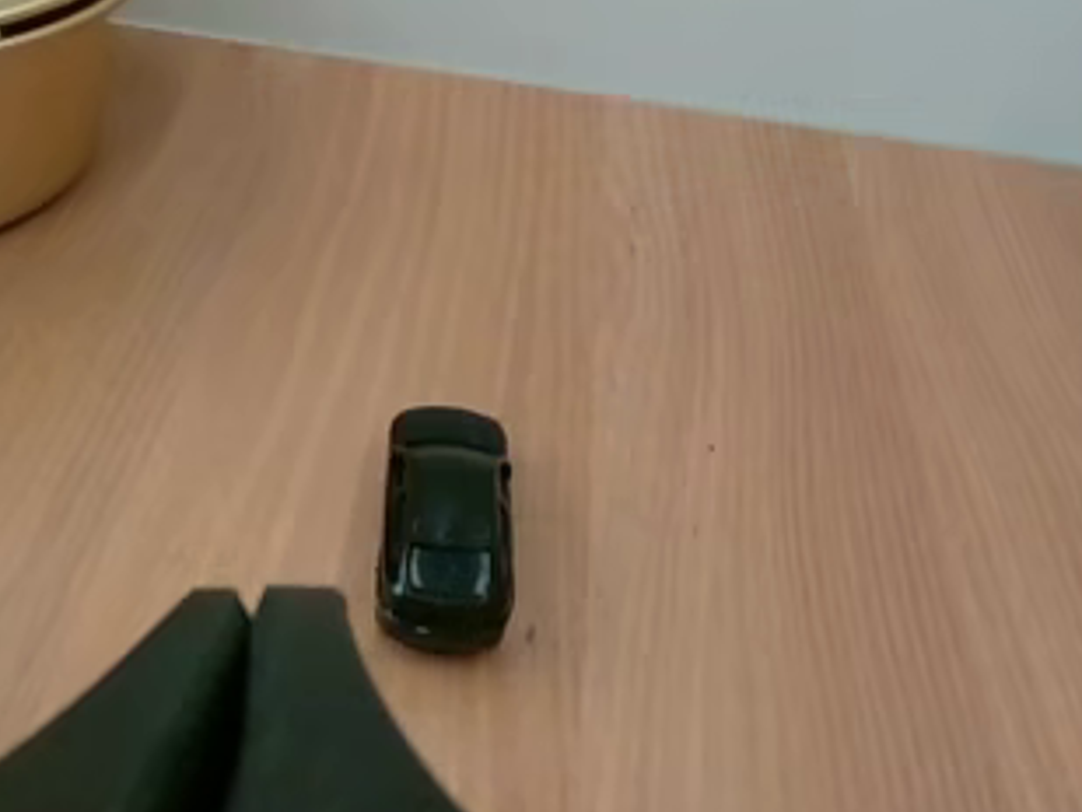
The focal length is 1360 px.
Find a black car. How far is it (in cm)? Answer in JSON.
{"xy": [442, 526], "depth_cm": 27.3}
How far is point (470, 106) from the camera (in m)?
0.46
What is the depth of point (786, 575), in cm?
30.1
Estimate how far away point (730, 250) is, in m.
0.41
